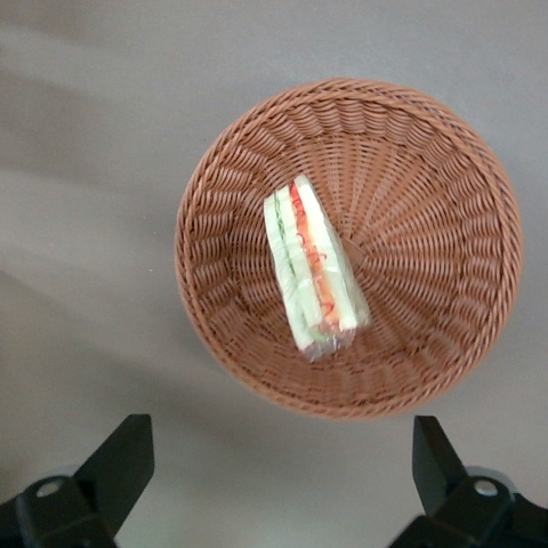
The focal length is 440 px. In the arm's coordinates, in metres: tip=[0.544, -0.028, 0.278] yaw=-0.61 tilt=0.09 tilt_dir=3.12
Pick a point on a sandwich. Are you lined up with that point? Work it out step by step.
Sandwich: at (314, 275)
Where the gripper would land: (317, 306)
Offset right in the picture ≈ -0.002 m
Offset up in the picture ≈ 0.019 m
Picture right, in the arm's axes = (cos(yaw), sin(yaw)) = (cos(-0.61), sin(-0.61)) = (0.820, -0.573)
Picture up, in the arm's axes = (-sin(yaw), cos(yaw)) = (0.573, 0.820)
Move = offset right · picture right + offset up · picture up = -0.002 · (0.820, -0.573) + 0.019 · (0.573, 0.820) = (0.009, 0.017) m
Goal = tip + move = (0.544, -0.028) + (0.009, 0.017) = (0.553, -0.011) m
Distance to move = √(0.009² + 0.017²) = 0.019 m
Lined up (within 0.02 m)? 0.019 < 0.02, so yes
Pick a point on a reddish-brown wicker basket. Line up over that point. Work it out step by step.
Reddish-brown wicker basket: at (442, 228)
Where the gripper would land: (317, 306)
Offset right in the picture ≈ 0.107 m
Offset up in the picture ≈ 0.044 m
Picture right, in the arm's axes = (cos(yaw), sin(yaw)) = (cos(-0.61), sin(-0.61)) = (0.820, -0.573)
Picture up, in the arm's axes = (-sin(yaw), cos(yaw)) = (0.573, 0.820)
Move = offset right · picture right + offset up · picture up = 0.107 · (0.820, -0.573) + 0.044 · (0.573, 0.820) = (0.113, -0.025) m
Goal = tip + move = (0.544, -0.028) + (0.113, -0.025) = (0.657, -0.053) m
Distance to move = √(0.113² + (-0.025)²) = 0.116 m
Lined up before the move (within 0.02 m)? 0.116 ≥ 0.02, so no
